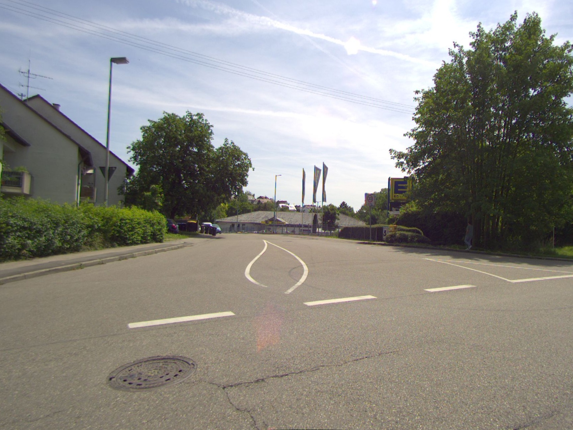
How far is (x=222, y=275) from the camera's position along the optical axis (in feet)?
29.8

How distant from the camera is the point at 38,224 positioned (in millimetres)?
12150

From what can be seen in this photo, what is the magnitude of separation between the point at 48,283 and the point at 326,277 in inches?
246

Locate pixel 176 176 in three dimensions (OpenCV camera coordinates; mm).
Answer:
(-11978, -4051, 39464)

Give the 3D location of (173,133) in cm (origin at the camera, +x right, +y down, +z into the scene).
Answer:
(-1020, -715, 3302)

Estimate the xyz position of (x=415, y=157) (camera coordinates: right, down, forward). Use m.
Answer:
(8.38, -3.59, 22.39)

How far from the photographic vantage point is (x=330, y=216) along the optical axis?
6278 cm

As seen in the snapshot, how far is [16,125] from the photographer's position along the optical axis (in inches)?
994

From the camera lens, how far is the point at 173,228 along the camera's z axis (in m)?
29.7

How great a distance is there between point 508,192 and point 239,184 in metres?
25.0

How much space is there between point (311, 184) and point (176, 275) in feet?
107

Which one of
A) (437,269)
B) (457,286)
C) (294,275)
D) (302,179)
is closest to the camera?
(457,286)

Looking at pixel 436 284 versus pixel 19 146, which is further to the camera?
pixel 19 146

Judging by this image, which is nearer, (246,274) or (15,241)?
(246,274)

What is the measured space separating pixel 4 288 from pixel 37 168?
2179cm

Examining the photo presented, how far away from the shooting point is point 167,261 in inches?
474

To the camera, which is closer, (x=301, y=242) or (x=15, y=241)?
(x=15, y=241)

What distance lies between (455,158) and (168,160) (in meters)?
26.6

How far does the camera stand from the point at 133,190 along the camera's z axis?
110 feet

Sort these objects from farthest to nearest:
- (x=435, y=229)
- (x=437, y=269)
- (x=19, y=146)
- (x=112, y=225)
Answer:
(x=435, y=229) > (x=19, y=146) > (x=112, y=225) > (x=437, y=269)

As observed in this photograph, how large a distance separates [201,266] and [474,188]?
17.8m

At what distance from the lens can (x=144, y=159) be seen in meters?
34.9

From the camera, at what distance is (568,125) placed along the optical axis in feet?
60.8
